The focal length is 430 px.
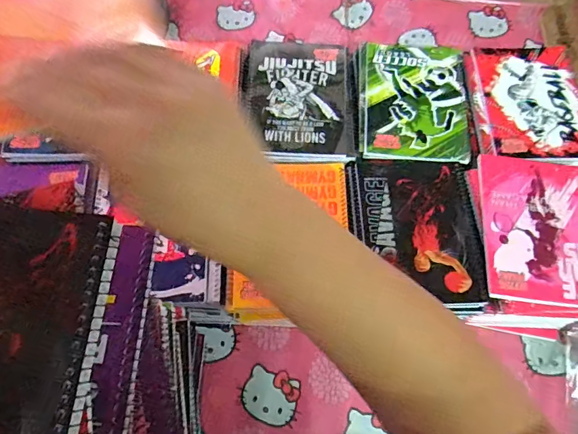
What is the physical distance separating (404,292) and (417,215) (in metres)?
0.331

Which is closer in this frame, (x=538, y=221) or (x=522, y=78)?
(x=538, y=221)

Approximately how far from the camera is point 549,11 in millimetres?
844

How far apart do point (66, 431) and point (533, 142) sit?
25.25 inches

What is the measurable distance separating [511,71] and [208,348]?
0.617m

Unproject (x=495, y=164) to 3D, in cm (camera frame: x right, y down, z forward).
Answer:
(28.5, -7.2, 59.2)

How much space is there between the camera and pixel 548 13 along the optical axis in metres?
0.842

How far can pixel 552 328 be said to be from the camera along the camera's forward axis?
2.063 ft

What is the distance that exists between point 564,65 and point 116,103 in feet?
2.320

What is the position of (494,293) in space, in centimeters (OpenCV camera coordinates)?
(25.3, 9.4, 52.8)

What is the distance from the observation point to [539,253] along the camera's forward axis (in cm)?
55.0

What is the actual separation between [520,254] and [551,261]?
0.039 m

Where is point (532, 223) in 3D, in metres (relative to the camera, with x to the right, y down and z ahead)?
(0.320, 0.008, 0.563)

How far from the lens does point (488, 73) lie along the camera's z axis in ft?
2.141

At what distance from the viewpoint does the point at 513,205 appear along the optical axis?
570 mm

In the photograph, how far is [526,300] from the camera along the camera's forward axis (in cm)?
53.4

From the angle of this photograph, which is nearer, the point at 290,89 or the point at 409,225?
the point at 409,225

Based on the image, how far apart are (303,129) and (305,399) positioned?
38.7 cm

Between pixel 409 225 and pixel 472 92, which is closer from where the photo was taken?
pixel 409 225

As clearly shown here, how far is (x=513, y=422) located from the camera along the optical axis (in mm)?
257

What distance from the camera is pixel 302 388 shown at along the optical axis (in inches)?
24.48
